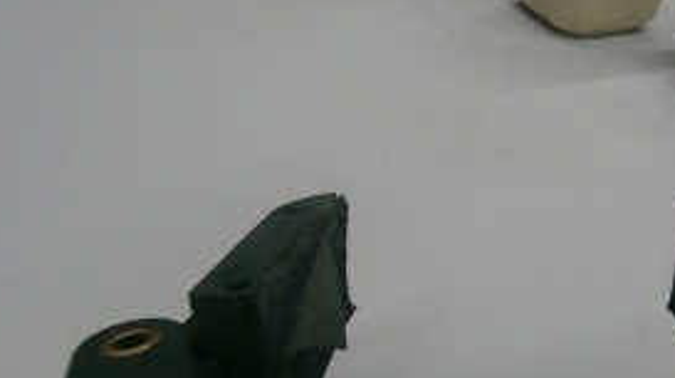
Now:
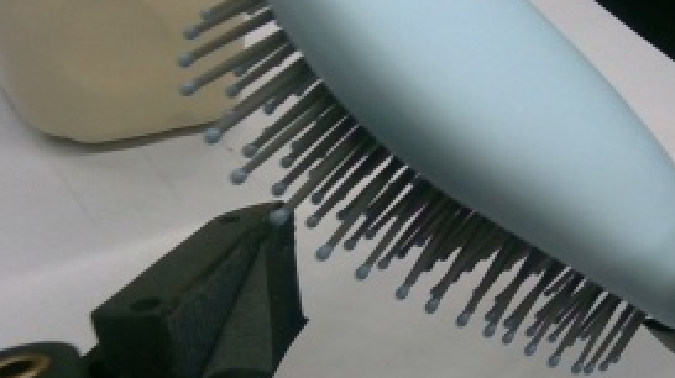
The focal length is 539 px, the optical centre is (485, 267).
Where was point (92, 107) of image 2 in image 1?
[594, 3]
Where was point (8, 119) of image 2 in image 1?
[530, 26]
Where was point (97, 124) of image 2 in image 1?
[590, 17]
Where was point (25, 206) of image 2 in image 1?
[558, 59]
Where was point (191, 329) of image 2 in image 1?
on the gripper
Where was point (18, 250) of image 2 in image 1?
[564, 75]
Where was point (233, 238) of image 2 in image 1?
on the gripper
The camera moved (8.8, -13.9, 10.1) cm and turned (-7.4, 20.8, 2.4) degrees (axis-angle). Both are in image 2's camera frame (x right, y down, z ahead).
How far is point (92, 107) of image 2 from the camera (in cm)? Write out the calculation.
Match in image 1: (594, 3)
Lens distortion: small
Corrected for the turn = (594, 3) rotated by (7.4, -20.8, -2.4) degrees = (383, -90)
Disparity in x = 383 - 92 = 291 px
Pixels from centre = 383 - 485 = -102 px
Depth = (focal length * move right - pixels from centre * move ahead) / disparity = (539 * 8.8 - (-102) * 10.1) / 291 = (4743.2 - (-1030.2)) / 291 = 5773.4 / 291 = 19.8 cm
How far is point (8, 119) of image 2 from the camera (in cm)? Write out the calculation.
Match in image 1: (530, 26)
Lens distortion: small
Corrected for the turn = (530, 26) rotated by (7.4, -20.8, -2.4) degrees = (313, -74)
Disparity in x = 313 - 8 = 305 px
Pixels from centre = 313 - 485 = -172 px
Depth = (focal length * move right - pixels from centre * move ahead) / disparity = (539 * 8.8 - (-172) * 10.1) / 305 = (4743.2 - (-1737.2)) / 305 = 6480.4 / 305 = 21.2 cm
